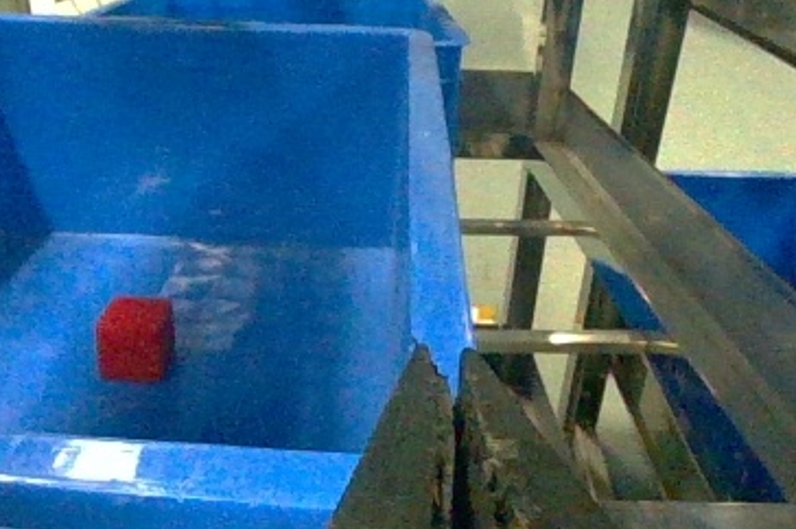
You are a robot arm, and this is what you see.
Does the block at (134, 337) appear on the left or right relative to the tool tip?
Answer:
left
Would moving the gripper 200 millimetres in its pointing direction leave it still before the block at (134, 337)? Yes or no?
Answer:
yes
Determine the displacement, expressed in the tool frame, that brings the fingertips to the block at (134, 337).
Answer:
left 142 millimetres / down 253 millimetres / forward 300 millimetres
